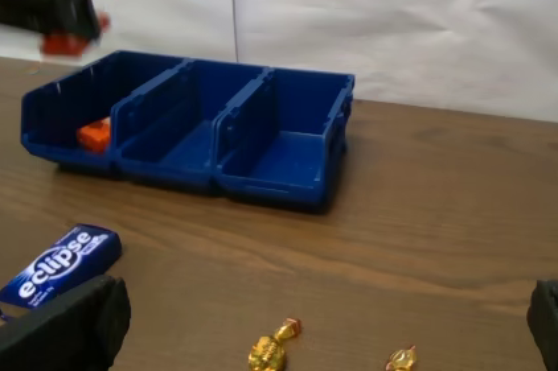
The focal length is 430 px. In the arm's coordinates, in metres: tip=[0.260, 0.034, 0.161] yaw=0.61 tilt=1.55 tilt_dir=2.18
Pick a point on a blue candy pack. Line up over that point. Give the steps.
Blue candy pack: pixel (85, 251)
Spot straight below the gripper: below the picture
Offset right in the picture ≈ -0.174 m
Offset up in the picture ≈ 0.153 m
Picture right, in the arm's axes = (cos(yaw), sin(yaw)) = (cos(0.61), sin(0.61)) = (0.820, 0.573)
Picture up, in the arm's axes = (-sin(yaw), cos(yaw)) = (-0.573, 0.820)
Move = offset right × picture right + offset up × picture up = -0.174 × (0.820, 0.573) + 0.153 × (-0.573, 0.820) = (-0.230, 0.026) m
New position = tip + move = (0.260, 0.034) + (-0.230, 0.026) = (0.030, 0.060) m
Length of the move = √((-0.230)² + 0.026²) = 0.231 m
Lined up already (within 0.02 m)? 0.231 ≥ 0.02, so no
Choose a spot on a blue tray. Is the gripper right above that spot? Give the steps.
Blue tray: pixel (228, 128)
Spot straight below the gripper: below the picture
Offset right in the picture ≈ -0.094 m
Offset up in the picture ≈ 0.264 m
Picture right, in the arm's axes = (cos(yaw), sin(yaw)) = (cos(0.61), sin(0.61)) = (0.820, 0.573)
Picture up, in the arm's axes = (-sin(yaw), cos(yaw)) = (-0.573, 0.820)
Move = offset right × picture right + offset up × picture up = -0.094 × (0.820, 0.573) + 0.264 × (-0.573, 0.820) = (-0.228, 0.163) m
New position = tip + move = (0.260, 0.034) + (-0.228, 0.163) = (0.032, 0.197) m
Length of the move = √((-0.228)² + 0.163²) = 0.280 m
Lined up (within 0.02 m)? 0.280 ≥ 0.02, so no
